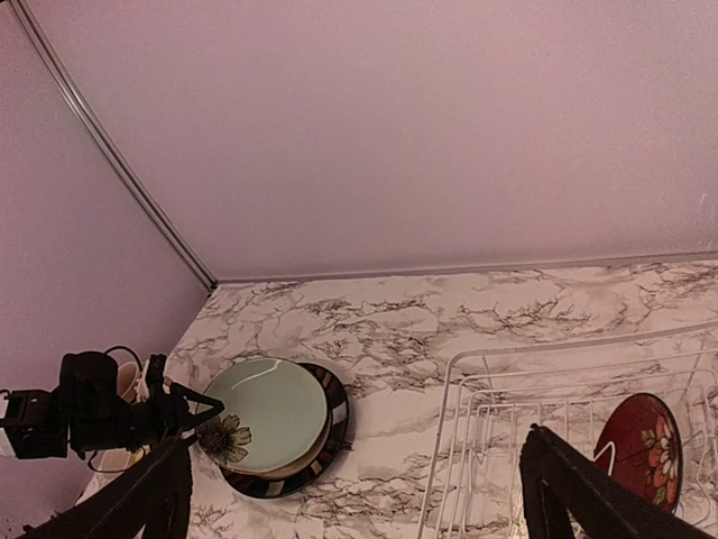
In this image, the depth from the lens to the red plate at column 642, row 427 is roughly 9.2 inches.
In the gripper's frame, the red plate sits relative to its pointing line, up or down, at 5.2 inches down.
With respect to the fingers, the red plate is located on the right.
